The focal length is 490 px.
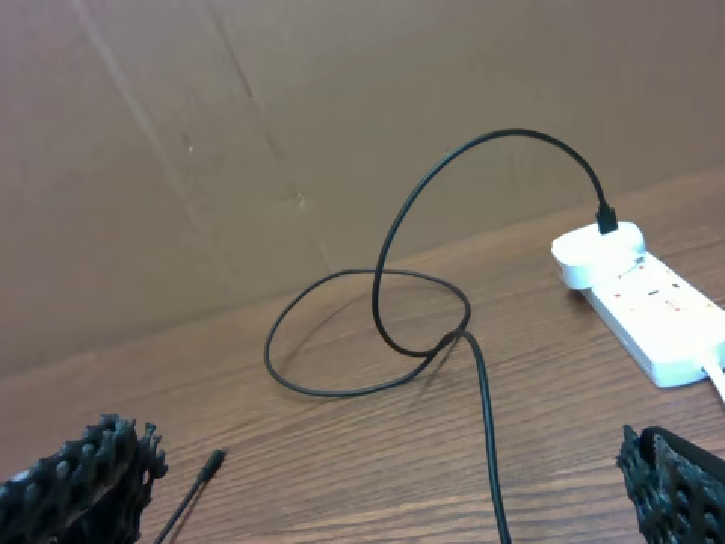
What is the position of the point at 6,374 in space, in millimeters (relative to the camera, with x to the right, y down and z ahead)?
(-566, 163, 822)

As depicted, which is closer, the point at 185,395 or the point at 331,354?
the point at 331,354

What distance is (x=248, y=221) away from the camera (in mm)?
643

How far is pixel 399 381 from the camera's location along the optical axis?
1.338ft

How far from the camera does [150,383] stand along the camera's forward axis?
59.1cm

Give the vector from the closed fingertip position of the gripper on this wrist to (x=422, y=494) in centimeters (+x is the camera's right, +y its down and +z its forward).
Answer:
(3.1, 10.5, 21.0)

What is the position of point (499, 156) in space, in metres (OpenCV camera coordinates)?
(0.160, -0.135, 0.561)

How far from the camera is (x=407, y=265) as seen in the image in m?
0.608

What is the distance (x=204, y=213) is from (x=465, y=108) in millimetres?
353

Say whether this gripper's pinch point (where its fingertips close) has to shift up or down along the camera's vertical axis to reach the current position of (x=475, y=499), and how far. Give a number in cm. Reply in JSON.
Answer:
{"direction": "down", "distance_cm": 10.0}

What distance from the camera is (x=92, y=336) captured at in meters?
0.764

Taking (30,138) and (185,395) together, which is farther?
(30,138)

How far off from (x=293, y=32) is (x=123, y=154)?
0.265 metres

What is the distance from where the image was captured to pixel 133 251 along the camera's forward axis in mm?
687

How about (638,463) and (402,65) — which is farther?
(402,65)

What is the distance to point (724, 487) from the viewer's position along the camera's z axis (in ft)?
0.218

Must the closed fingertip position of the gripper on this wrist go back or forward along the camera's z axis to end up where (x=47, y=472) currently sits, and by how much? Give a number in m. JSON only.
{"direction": "back", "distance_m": 0.021}

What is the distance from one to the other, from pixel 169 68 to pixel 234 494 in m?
0.461

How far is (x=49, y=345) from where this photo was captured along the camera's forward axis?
0.784 metres

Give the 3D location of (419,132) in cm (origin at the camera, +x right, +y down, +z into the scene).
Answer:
(6.6, -16.1, 56.2)

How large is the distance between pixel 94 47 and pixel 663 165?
0.665 meters

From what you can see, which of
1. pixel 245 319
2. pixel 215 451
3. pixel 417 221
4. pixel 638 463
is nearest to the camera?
pixel 638 463

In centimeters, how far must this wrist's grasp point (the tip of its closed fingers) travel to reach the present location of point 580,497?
22.0

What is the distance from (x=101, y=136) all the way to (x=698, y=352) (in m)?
0.657

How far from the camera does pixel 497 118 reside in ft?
1.781

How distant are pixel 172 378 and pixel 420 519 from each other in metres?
0.385

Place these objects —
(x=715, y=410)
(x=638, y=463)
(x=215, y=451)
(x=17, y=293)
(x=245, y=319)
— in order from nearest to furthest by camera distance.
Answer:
(x=638, y=463), (x=715, y=410), (x=215, y=451), (x=245, y=319), (x=17, y=293)
